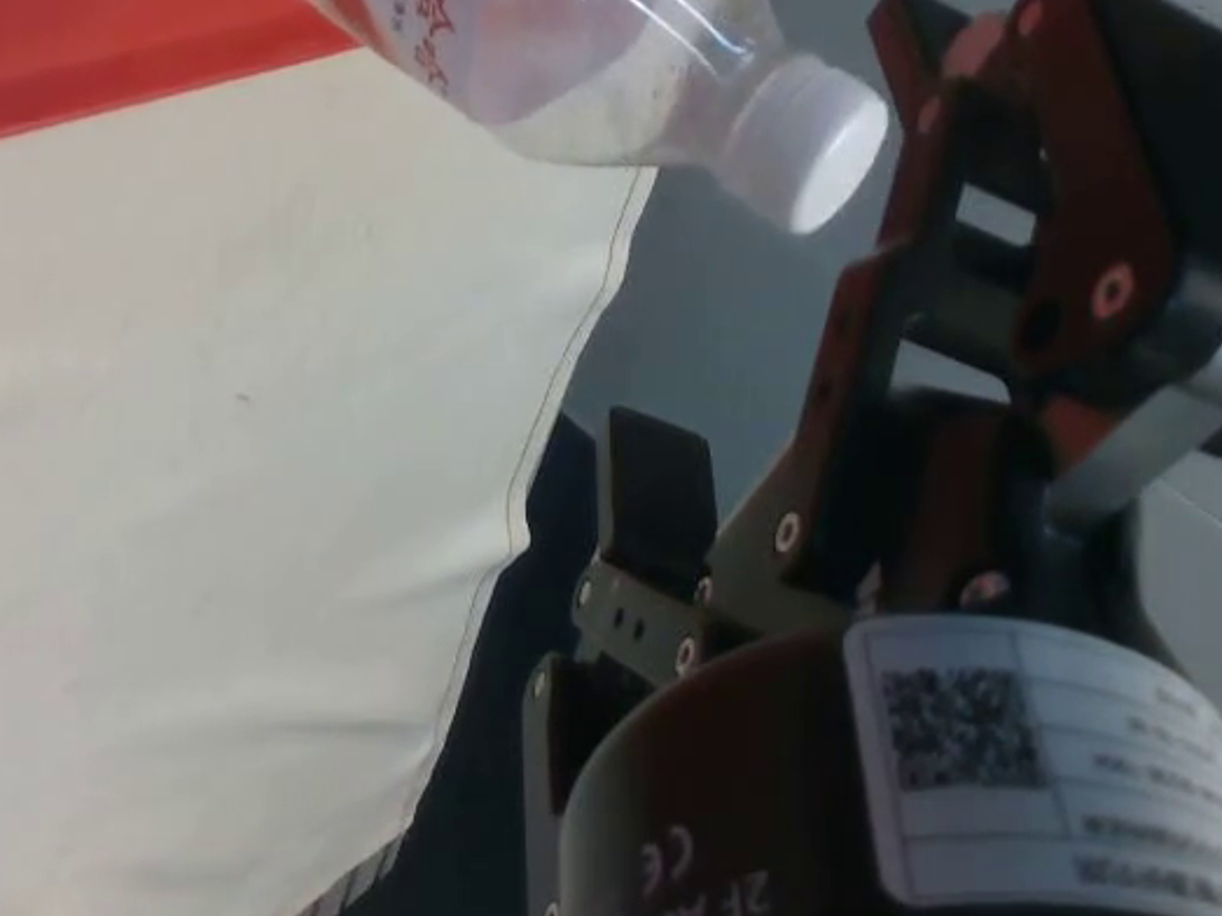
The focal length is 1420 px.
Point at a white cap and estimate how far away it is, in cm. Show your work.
Position in the image: (800, 150)
Edge pixels: (759, 211), (850, 75)
Span in the image = sqrt((850 - 759)^2 + (211 - 75)^2) = 164 px
Physical span ≈ 3.1 cm
Distance = focal length * physical span / span in the image = 1420 * 3.1 / 164 = 26.8 cm
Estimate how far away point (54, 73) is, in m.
0.415
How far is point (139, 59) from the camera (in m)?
0.435
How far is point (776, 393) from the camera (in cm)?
163.1
